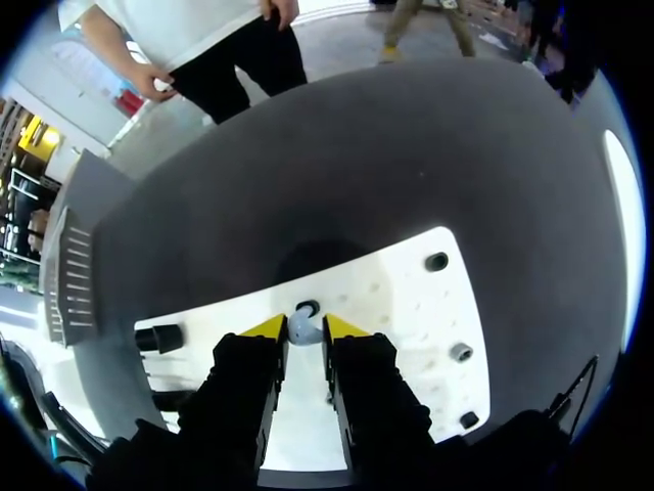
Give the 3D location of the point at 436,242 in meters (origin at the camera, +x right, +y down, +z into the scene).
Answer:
(0.074, 0.003, 0.116)

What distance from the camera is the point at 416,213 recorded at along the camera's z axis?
0.423 ft

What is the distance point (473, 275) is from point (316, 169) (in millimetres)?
133

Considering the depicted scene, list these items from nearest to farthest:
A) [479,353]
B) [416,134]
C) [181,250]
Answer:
1. [479,353]
2. [416,134]
3. [181,250]

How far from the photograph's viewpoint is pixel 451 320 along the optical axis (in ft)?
0.34

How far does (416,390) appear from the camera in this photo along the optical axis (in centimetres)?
9.7

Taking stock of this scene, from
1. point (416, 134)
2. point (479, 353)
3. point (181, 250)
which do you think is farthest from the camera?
point (181, 250)

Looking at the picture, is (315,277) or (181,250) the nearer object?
(315,277)

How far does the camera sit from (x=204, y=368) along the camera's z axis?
131 millimetres

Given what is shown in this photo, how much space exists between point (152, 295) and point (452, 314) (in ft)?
0.82

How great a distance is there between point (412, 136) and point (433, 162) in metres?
0.03

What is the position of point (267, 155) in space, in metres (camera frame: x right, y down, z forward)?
(-0.039, -0.069, 0.168)

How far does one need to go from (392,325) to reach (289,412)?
0.301 feet

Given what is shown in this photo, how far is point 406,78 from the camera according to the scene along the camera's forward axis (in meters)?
0.16

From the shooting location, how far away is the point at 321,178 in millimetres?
151

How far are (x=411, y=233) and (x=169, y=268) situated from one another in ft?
0.66

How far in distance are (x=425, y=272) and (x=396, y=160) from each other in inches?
3.19

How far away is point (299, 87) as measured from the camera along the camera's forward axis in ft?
0.60

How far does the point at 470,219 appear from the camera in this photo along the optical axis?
118 millimetres

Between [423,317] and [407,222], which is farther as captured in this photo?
[407,222]

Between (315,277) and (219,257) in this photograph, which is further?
(219,257)

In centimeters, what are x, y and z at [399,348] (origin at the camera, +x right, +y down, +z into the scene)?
(4.9, 6.4, 10.7)

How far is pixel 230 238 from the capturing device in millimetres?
157
